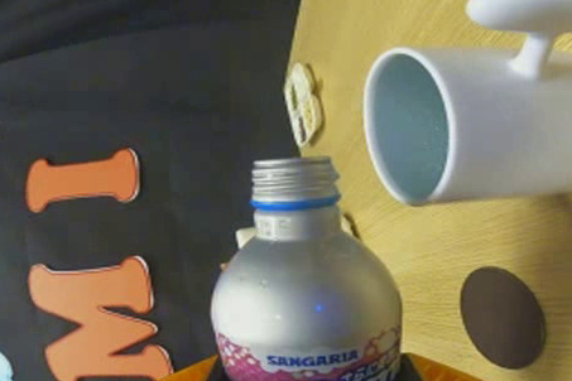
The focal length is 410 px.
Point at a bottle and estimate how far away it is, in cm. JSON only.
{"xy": [304, 294], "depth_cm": 10.6}
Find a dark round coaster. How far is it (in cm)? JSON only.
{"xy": [500, 310], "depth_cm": 23.4}
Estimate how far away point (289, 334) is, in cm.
10.4
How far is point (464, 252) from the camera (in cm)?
27.1
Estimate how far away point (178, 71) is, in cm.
83.3
